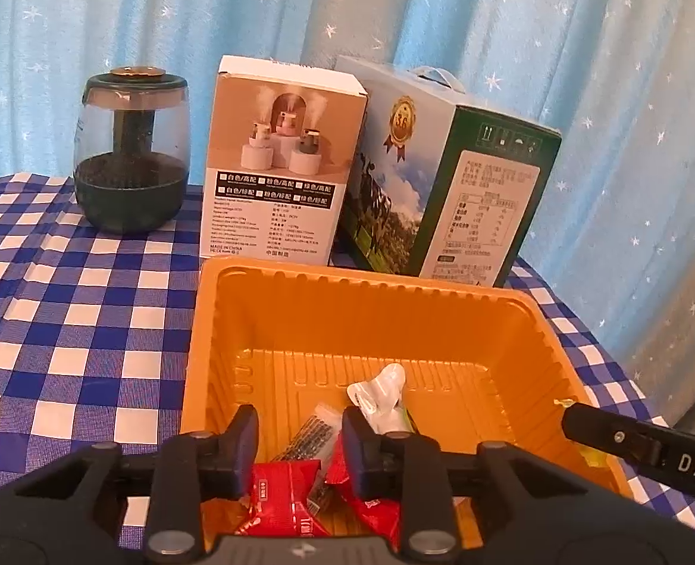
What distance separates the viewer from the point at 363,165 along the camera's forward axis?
1.497 ft

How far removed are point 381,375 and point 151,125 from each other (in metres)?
0.323

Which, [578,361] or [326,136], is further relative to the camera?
[578,361]

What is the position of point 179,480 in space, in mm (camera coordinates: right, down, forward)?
(-31, 37, 73)

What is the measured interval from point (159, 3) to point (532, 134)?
0.543 meters

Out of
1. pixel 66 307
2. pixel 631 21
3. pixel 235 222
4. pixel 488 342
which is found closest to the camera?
pixel 66 307

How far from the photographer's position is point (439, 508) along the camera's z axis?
68 millimetres

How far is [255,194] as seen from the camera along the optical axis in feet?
1.315

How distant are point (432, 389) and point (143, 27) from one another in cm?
63.2

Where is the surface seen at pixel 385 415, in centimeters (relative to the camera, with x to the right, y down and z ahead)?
(2.6, 8.6, 27.8)

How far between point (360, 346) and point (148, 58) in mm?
550

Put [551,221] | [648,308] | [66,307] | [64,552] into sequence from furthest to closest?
[648,308] > [551,221] > [66,307] > [64,552]

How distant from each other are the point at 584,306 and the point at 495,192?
609mm

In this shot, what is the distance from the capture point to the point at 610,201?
72.3cm

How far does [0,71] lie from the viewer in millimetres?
555

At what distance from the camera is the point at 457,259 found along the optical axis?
0.399 meters

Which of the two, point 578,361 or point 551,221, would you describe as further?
point 551,221

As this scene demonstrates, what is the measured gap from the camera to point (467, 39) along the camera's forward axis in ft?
1.845

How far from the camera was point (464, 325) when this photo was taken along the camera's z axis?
356 millimetres

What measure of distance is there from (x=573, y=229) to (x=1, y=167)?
1.117 meters

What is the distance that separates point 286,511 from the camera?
0.181 meters

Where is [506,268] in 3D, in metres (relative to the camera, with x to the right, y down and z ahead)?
(0.161, -0.015, 0.430)

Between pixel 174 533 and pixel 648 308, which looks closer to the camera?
pixel 174 533
